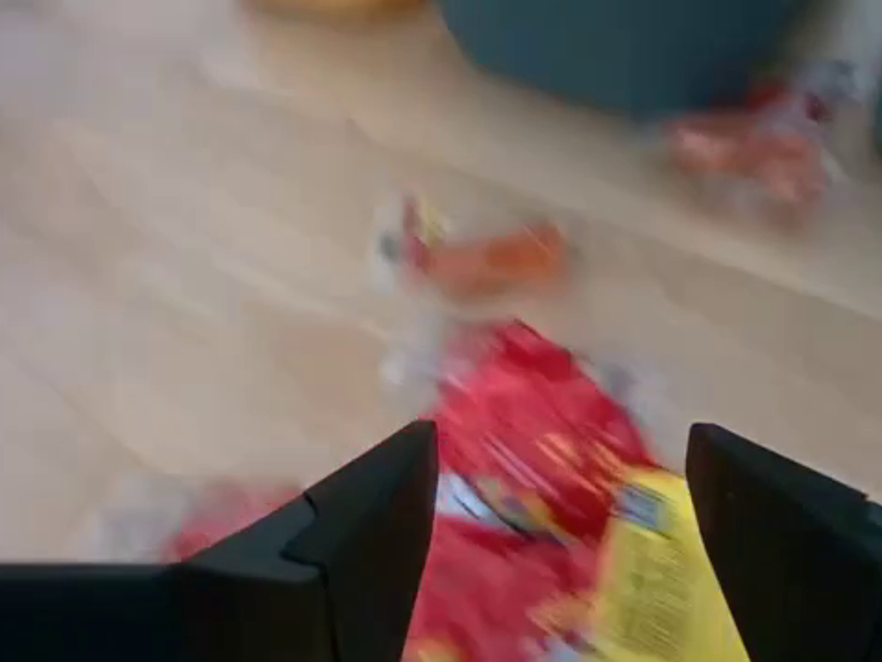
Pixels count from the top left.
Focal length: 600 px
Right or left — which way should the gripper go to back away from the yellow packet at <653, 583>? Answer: left
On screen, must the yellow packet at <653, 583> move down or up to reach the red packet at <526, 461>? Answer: up
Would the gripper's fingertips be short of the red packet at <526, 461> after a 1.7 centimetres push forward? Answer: yep
